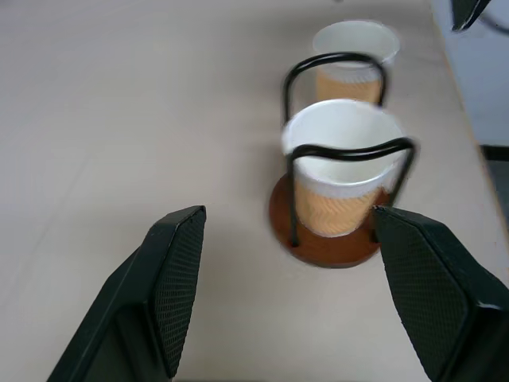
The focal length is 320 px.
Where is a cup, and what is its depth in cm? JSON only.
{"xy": [336, 192], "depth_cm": 20.3}
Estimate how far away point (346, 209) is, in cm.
22.2
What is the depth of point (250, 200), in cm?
29.7
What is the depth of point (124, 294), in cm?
6.1
